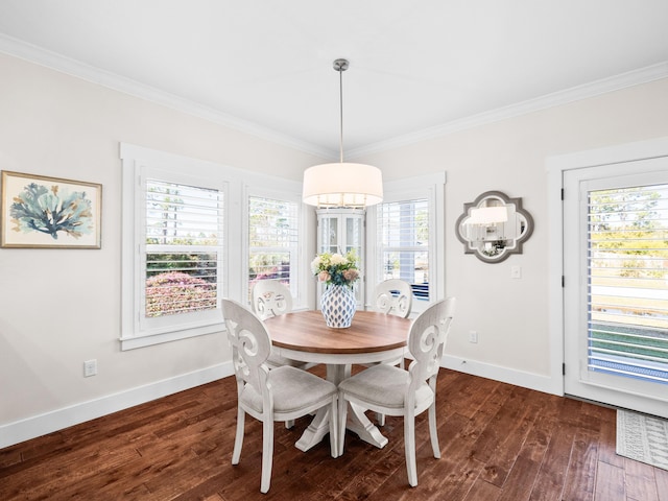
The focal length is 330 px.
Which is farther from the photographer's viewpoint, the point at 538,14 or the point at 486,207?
the point at 486,207

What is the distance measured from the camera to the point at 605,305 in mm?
2748

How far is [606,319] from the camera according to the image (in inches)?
108

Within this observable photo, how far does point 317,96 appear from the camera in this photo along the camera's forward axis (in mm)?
2969

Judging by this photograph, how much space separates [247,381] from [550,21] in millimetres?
2769

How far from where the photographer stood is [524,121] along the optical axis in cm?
317

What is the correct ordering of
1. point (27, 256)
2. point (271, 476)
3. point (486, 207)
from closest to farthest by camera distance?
point (271, 476) → point (27, 256) → point (486, 207)

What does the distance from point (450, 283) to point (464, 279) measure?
6.7 inches

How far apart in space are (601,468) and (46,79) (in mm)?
4423

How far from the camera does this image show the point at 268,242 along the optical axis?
386 cm

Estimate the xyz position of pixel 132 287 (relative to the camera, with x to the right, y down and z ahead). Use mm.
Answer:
(-1680, 308, 2775)

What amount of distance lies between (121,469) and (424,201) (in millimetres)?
3545

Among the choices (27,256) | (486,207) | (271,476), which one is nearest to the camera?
(271,476)

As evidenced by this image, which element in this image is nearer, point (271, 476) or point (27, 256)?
point (271, 476)

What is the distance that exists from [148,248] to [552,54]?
3469 millimetres

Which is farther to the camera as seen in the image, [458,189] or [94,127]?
[458,189]

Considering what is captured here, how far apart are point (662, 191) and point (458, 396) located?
2.27m

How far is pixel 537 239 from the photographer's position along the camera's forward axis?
311 centimetres

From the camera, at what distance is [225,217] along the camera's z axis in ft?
11.2

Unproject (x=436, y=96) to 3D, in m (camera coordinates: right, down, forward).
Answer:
(0.92, -1.38, 2.99)

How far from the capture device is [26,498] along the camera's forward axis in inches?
68.7

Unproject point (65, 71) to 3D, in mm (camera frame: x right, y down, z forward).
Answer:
(-1955, -1302, 2428)

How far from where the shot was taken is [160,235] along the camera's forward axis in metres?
2.94
